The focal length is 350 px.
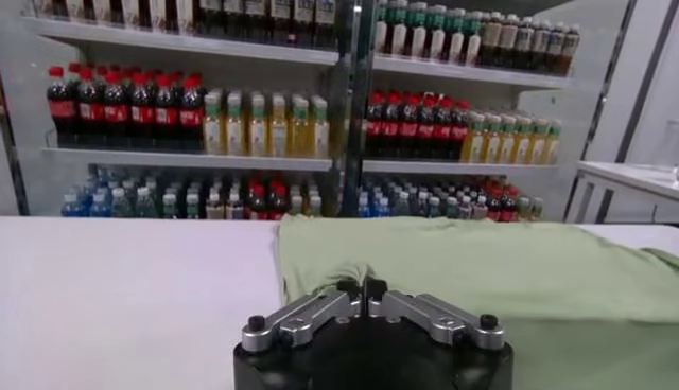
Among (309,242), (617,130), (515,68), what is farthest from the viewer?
(617,130)

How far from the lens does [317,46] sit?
1172 millimetres

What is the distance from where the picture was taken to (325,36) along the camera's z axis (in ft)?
3.83

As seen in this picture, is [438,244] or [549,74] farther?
[549,74]

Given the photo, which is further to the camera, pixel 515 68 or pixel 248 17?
pixel 515 68

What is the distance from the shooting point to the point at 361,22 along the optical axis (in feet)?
3.40

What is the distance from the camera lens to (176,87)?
110.3 cm

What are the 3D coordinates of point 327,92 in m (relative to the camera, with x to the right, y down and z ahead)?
(-0.047, -0.408, 1.322)

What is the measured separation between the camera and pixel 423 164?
4.262 feet

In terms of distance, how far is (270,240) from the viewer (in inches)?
18.82

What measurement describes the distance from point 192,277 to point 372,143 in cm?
99.0

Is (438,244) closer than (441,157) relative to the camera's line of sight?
Yes

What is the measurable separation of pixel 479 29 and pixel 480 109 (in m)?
0.34

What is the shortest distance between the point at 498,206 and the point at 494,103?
56.4 cm

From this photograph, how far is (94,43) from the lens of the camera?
1.25 meters

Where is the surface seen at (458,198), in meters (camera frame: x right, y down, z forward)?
(0.498, -0.009, 1.460)

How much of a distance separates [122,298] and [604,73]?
1636 mm

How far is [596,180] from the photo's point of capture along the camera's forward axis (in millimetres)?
1259

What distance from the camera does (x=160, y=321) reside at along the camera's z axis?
0.31m

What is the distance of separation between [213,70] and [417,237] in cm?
116.9

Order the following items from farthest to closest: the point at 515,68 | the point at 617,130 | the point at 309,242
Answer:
the point at 617,130 → the point at 515,68 → the point at 309,242

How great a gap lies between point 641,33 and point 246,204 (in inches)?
95.48

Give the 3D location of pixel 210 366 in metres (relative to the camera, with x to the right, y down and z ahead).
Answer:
(-0.101, 0.130, 0.273)
